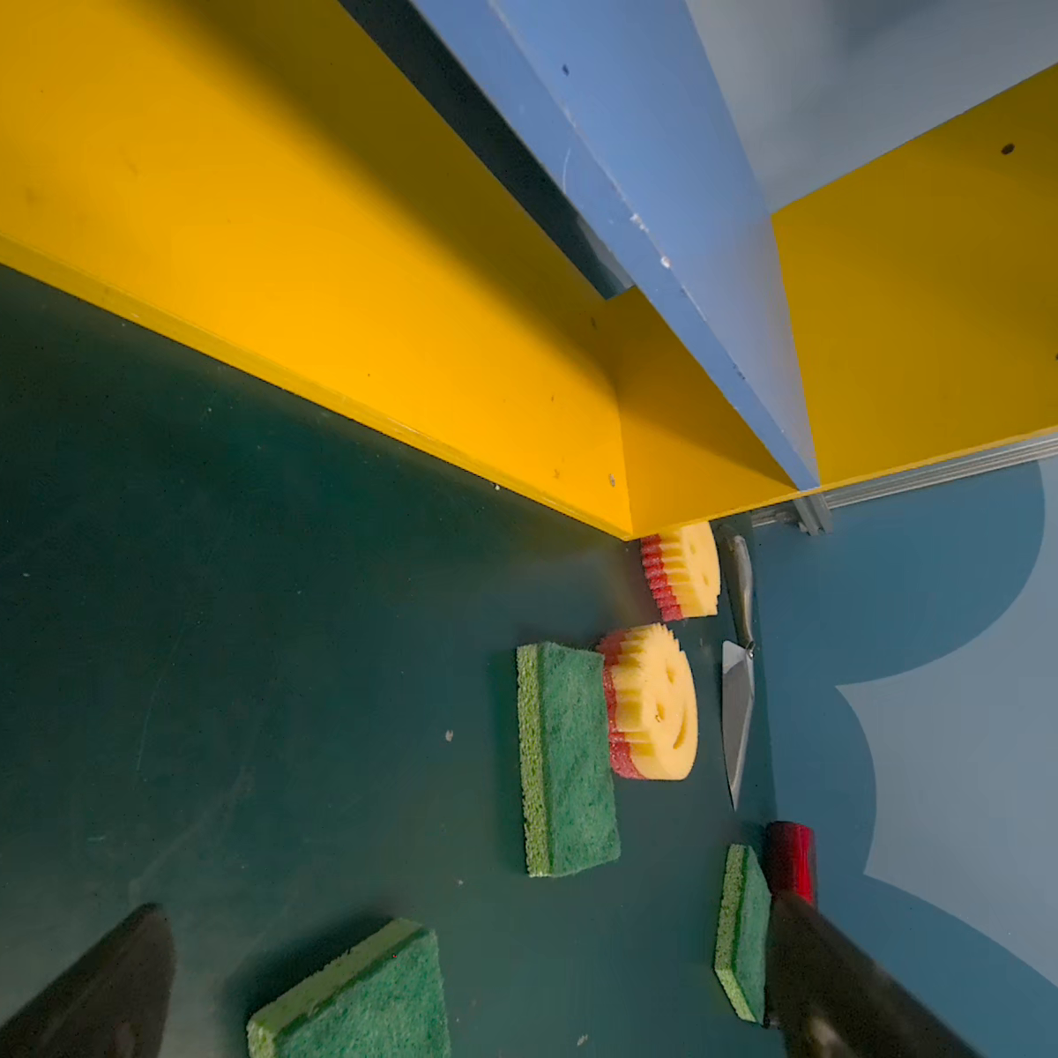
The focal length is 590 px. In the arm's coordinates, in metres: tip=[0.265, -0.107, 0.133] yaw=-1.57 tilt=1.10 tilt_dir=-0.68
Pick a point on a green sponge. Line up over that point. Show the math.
Green sponge: at (572, 839)
Where the gripper would land: (119, 873)
Error right in the image ≈ 0.216 m
Error up in the image ≈ -0.004 m
Image right, in the arm's axes = (cos(yaw), sin(yaw)) = (cos(-1.57), sin(-1.57)) = (0.001, -1.000)
Image up, in the arm's axes = (-sin(yaw), cos(yaw)) = (1.000, 0.001)
Move = error right · image right + error up · image up = 0.216 · (0.001, -1.000) + (-0.004) · (1.000, 0.001) = (-0.004, -0.216) m
Target = tip + move = (0.265, -0.107) + (-0.004, -0.216) = (0.261, -0.323) m
Distance to move = √((-0.004)² + (-0.216)²) = 0.216 m
Lined up before the move (within 0.02 m)? 0.216 ≥ 0.02, so no
